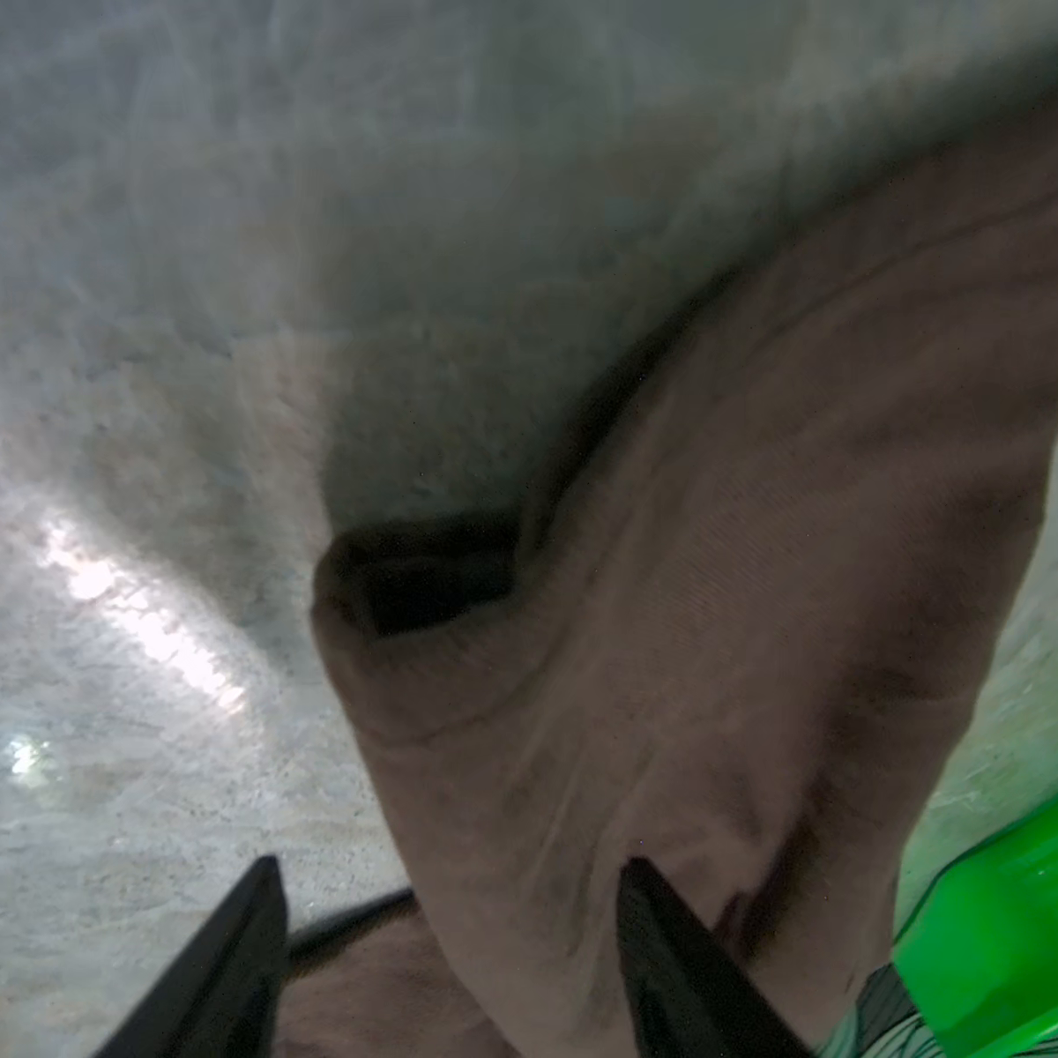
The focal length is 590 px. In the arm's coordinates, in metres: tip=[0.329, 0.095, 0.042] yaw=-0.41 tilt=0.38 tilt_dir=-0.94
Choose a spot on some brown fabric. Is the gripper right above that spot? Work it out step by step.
Brown fabric: at (760, 526)
Spot straight below the gripper: (387, 705)
Gap right in the image ~ 0.071 m
Gap up in the image ~ 0.033 m
Image right, in the arm's axes = (cos(yaw), sin(yaw)) = (cos(-0.41), sin(-0.41)) = (0.917, -0.399)
Image up, in the arm's axes = (-sin(yaw), cos(yaw)) = (0.399, 0.917)
Move = gap right * image right + gap up * image up = 0.071 * (0.917, -0.399) + 0.033 * (0.399, 0.917) = (0.078, 0.002) m
Goal = tip + move = (0.329, 0.095) + (0.078, 0.002) = (0.407, 0.097) m
Distance to move = sqrt(0.078**2 + 0.002**2) = 0.078 m
Lined up (within 0.02 m)? 0.078 >= 0.02, so no
